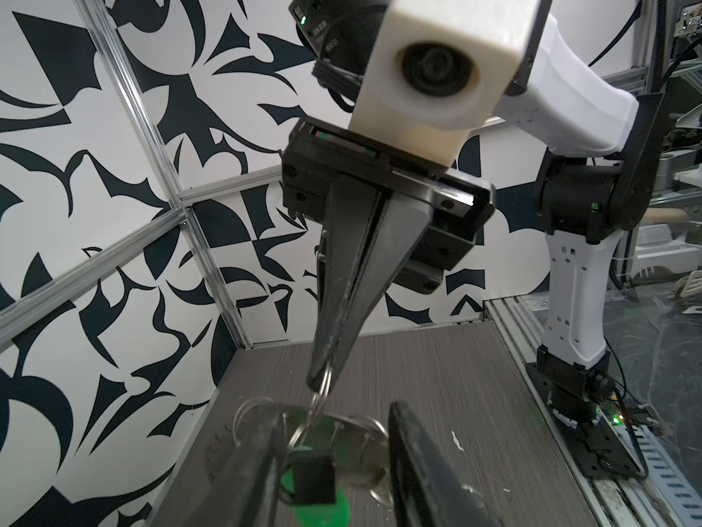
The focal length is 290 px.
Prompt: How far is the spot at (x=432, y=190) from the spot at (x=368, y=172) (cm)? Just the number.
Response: 2.9

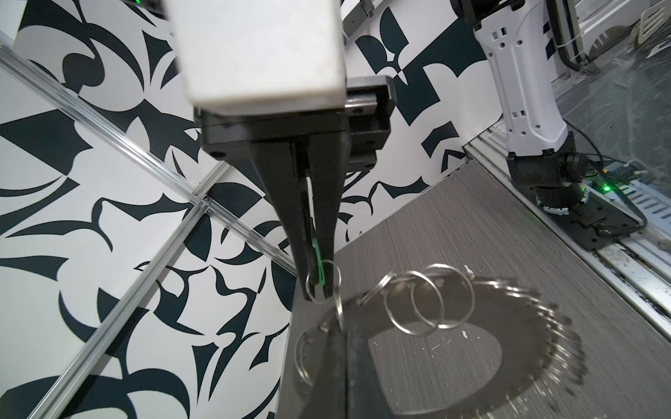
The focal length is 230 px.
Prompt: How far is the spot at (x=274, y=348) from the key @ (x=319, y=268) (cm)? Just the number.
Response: 73.3

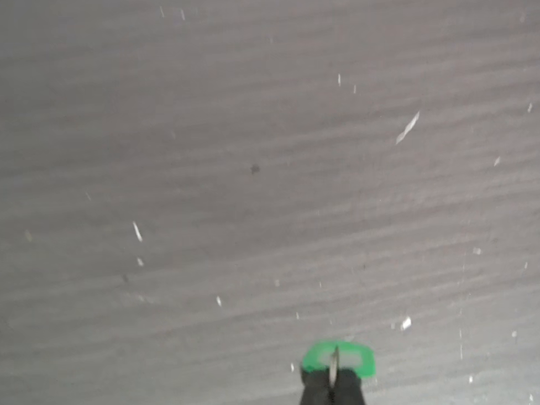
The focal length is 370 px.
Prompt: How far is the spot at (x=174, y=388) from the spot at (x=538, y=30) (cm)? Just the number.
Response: 32.3

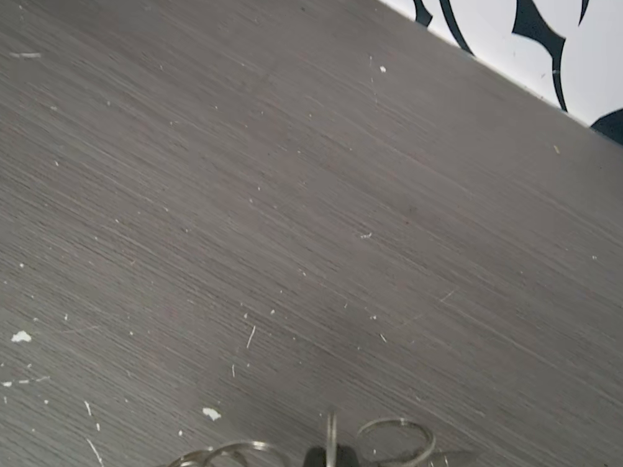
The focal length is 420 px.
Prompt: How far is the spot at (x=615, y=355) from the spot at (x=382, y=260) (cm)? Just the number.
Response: 25.0

